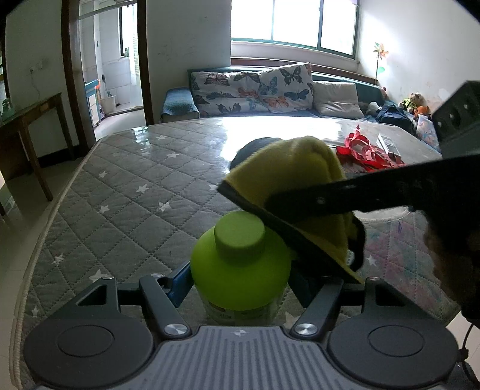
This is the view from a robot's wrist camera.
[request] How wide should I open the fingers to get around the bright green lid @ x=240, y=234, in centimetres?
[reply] about 2.5 cm
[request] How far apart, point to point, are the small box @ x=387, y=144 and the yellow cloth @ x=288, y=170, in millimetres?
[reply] about 602 mm
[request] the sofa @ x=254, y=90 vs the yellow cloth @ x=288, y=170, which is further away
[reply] the sofa
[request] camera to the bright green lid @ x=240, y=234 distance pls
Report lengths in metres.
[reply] about 0.111 m
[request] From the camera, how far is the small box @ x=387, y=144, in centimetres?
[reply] about 54.5 cm
